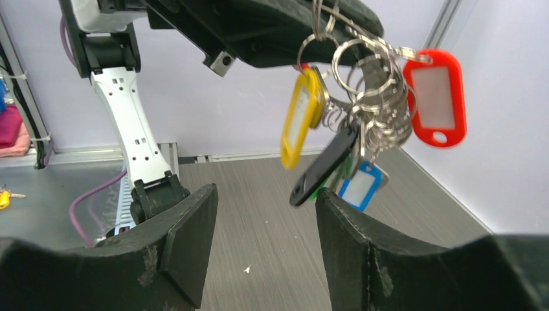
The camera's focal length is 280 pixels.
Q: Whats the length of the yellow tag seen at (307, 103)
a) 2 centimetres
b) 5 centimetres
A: b
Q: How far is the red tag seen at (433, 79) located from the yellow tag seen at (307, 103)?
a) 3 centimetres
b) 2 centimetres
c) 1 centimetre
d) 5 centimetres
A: d
